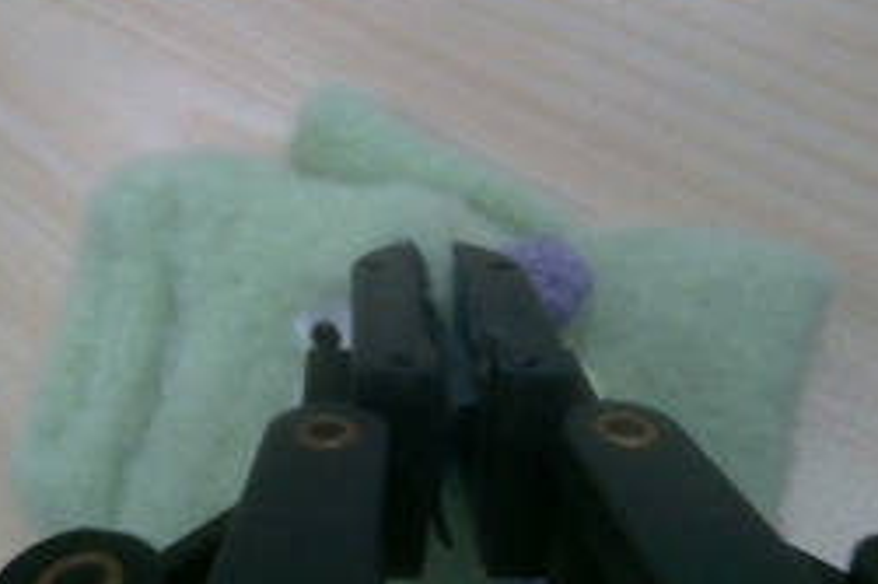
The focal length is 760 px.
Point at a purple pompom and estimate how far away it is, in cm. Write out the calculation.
Location: (554, 264)
Edges: (536, 240), (578, 308)
Span in the image = sqrt((578 - 536)^2 + (308 - 240)^2) = 80 px
True span ≈ 1.2 cm
Depth = focal length * true span / span in the image = 760 * 1.2 / 80 = 11.4 cm
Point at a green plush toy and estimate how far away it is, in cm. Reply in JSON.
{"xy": [222, 239], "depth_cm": 12.7}
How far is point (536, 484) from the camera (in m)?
0.08
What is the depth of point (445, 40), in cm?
15.4
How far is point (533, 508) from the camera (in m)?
0.08
